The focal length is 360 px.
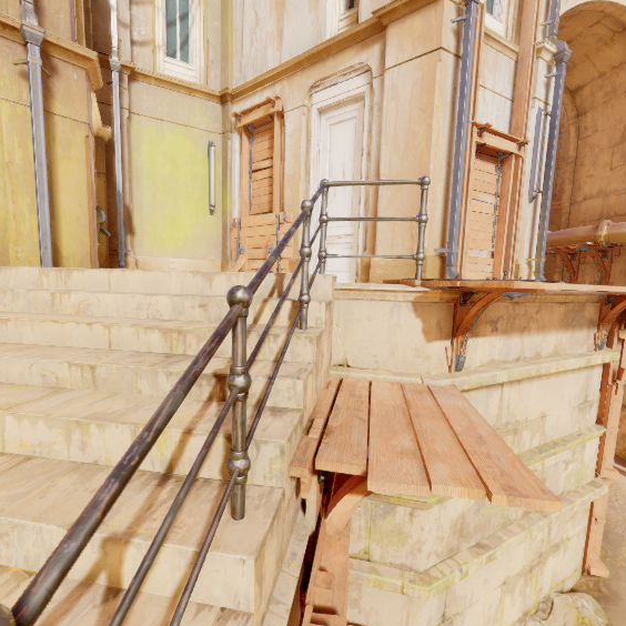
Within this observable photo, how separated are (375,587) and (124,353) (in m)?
3.51

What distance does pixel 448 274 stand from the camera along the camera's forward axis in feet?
19.8

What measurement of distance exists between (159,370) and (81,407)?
1.57ft

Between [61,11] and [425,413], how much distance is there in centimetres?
698

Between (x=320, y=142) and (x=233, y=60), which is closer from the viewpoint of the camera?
(x=320, y=142)

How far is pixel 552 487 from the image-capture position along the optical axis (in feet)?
16.6

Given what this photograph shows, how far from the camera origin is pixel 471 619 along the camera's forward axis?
14.2 ft

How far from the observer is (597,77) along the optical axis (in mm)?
10799

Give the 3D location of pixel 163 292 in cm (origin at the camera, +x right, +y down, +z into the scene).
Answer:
(-161, -21, 383)

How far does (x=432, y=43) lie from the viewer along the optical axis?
19.5 ft

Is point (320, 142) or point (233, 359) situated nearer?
point (233, 359)

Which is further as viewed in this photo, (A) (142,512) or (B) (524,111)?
(B) (524,111)

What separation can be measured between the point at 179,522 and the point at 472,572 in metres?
3.98

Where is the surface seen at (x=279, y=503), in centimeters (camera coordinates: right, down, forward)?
(-16, 91, 164)

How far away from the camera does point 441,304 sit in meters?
3.61

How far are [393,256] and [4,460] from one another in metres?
3.36

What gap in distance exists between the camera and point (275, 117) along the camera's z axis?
8.30 m

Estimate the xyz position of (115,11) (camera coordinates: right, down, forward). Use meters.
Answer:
(-4.24, -6.45, 7.90)

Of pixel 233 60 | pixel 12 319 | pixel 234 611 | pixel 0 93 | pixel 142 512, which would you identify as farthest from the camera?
pixel 233 60

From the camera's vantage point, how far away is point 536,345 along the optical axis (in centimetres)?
461

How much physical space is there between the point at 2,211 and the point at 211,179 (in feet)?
17.0

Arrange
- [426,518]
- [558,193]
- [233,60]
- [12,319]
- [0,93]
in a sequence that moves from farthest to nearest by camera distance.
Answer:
1. [558,193]
2. [233,60]
3. [0,93]
4. [426,518]
5. [12,319]

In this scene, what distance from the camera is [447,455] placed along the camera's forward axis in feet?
6.58
